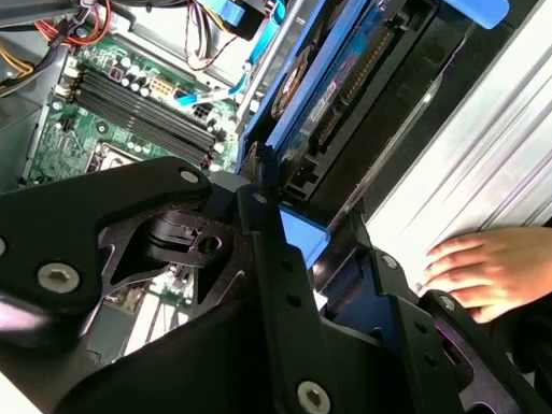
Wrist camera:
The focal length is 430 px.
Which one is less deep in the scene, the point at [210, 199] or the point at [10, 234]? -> The point at [10, 234]
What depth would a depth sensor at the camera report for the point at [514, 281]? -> Approximately 44.3 centimetres
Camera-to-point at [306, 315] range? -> Approximately 8.1 centimetres
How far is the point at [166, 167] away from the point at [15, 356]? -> Approximately 5.6 centimetres
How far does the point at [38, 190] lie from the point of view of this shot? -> Approximately 7.9 centimetres
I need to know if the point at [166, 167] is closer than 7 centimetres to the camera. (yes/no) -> No
